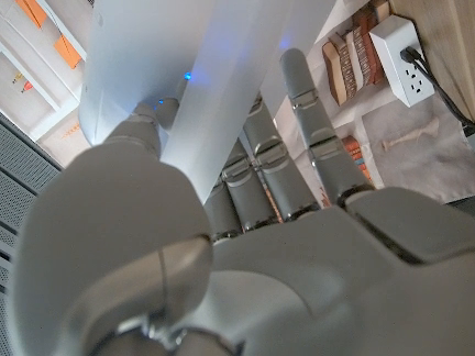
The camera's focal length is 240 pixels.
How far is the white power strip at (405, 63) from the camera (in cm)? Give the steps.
Physical span ≈ 15.0 cm
Edges: (387, 18), (421, 100)
Span in the image = √((421 − 387)² + (100 − 18)²) = 89 px
Distance = focal length × physical span / span in the image = 240 × 15.0 / 89 = 40.4 cm
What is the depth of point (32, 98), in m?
0.613
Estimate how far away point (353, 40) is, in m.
0.459
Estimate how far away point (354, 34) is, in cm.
45.5
